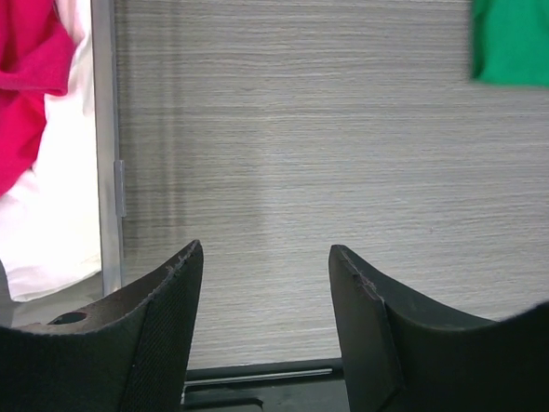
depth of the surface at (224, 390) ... 329 mm
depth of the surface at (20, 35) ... 234 mm
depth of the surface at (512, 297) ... 358 mm
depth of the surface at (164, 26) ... 306 mm
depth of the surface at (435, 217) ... 344 mm
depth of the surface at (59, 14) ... 269 mm
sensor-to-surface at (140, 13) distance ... 303 mm
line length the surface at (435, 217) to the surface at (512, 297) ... 117 mm
